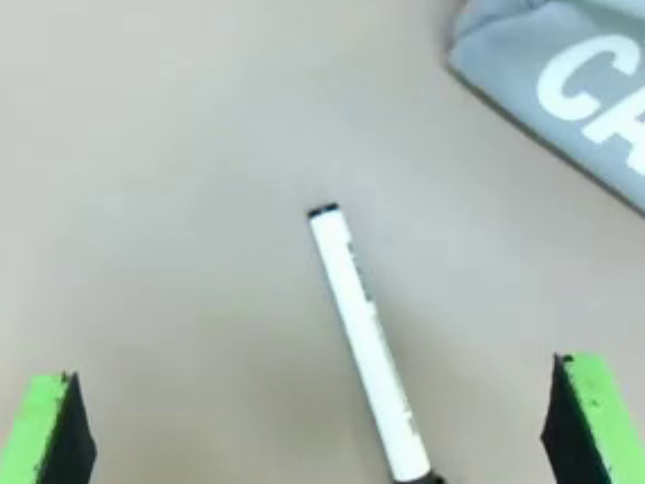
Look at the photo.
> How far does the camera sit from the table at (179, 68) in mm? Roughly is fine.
244 mm.
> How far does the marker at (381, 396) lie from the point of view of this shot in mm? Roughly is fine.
247 mm.
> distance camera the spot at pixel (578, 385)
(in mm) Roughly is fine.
120 mm.
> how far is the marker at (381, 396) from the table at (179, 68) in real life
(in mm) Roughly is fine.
117 mm.
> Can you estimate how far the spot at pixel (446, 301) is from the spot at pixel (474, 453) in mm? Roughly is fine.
51 mm.
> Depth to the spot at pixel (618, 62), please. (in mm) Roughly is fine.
229 mm.
